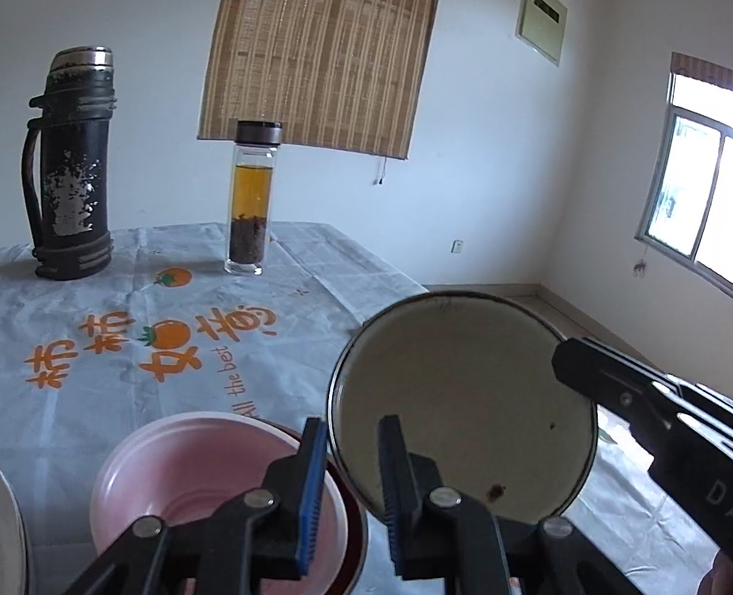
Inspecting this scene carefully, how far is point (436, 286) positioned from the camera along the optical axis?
104.45 inches

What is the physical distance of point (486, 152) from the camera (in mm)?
2329

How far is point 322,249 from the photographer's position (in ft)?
2.21

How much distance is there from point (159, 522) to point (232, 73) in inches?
74.55

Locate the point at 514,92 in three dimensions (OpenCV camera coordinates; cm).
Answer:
(106.2, -149.3, 220.6)

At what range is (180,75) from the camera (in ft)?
4.31

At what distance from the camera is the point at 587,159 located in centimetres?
273.9

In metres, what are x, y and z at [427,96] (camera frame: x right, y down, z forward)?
(0.371, -1.212, 1.957)

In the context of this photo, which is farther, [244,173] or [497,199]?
[497,199]

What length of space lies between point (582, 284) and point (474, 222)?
1260mm

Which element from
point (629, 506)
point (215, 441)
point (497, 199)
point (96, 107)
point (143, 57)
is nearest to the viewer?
point (215, 441)

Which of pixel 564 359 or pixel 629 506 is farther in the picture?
pixel 629 506

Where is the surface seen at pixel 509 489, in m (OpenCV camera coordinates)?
(0.061, 0.078, 0.131)

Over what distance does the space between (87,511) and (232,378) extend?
0.571 feet

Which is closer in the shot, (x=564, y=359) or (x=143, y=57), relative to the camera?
(x=564, y=359)

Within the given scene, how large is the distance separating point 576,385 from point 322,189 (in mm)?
1945

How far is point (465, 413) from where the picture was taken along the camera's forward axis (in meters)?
0.15

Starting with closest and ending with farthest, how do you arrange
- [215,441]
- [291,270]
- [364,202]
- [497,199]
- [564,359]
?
1. [564,359]
2. [215,441]
3. [291,270]
4. [364,202]
5. [497,199]

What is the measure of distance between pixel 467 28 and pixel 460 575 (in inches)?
101.82

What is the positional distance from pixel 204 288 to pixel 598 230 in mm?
3268

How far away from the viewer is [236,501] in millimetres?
72

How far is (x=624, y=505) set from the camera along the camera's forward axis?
23.5 cm

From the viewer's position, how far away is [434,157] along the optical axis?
216.6cm
